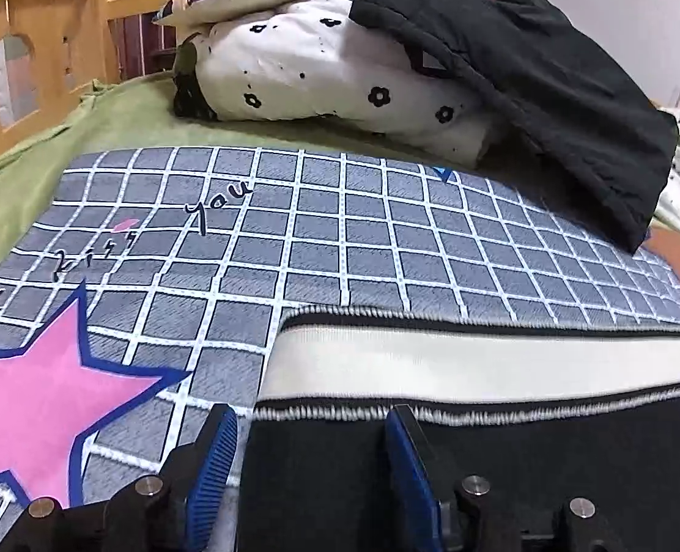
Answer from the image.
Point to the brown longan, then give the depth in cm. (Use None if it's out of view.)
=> None
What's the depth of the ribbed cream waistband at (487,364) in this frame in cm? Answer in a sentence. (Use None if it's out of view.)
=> It's 14.5 centimeters away.
